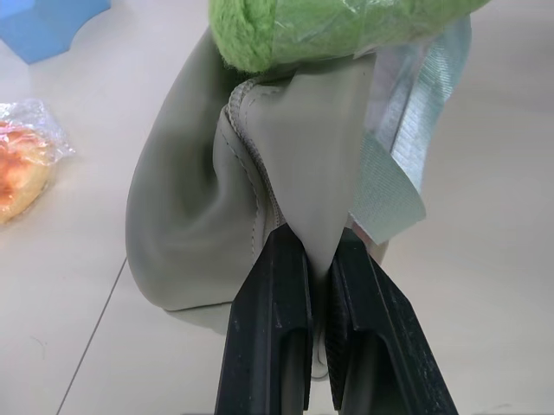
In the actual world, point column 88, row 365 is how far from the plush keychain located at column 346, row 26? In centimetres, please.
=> That's roughly 24.6 centimetres.
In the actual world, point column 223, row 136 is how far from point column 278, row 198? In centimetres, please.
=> That's roughly 2.5 centimetres.
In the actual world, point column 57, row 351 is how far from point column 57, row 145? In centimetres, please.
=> That's roughly 18.2 centimetres.
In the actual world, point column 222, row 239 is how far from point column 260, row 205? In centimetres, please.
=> That's roughly 1.8 centimetres.
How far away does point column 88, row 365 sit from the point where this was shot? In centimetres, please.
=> Somewhere near 22.0 centimetres.
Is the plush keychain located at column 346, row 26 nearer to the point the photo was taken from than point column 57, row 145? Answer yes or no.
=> Yes.
